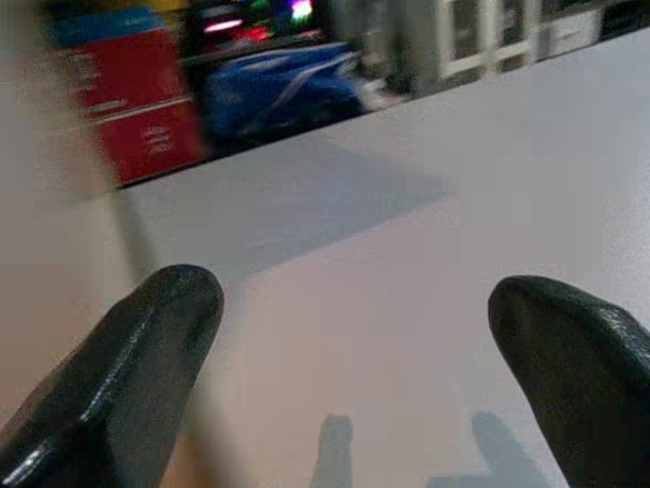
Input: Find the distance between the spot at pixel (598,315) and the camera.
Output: Roughly 7 centimeters.
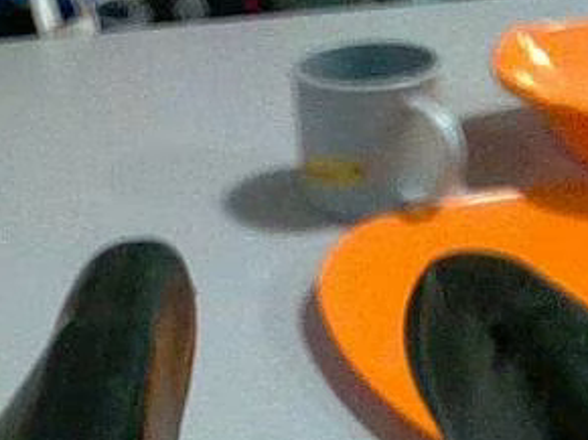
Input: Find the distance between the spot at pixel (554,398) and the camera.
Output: Roughly 7 centimeters.
